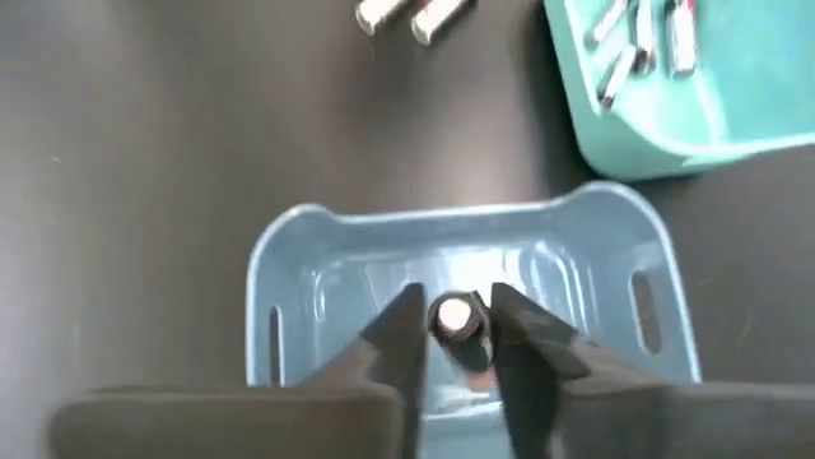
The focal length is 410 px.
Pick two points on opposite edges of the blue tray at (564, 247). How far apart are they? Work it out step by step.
Physical size ≈ 15.5 cm
Edges: (249, 286), (679, 281)
Apparent size = √((679 − 249)² + (286 − 281)²) = 430 px
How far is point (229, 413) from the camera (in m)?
0.03
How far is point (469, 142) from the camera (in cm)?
22.6
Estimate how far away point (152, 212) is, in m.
0.21
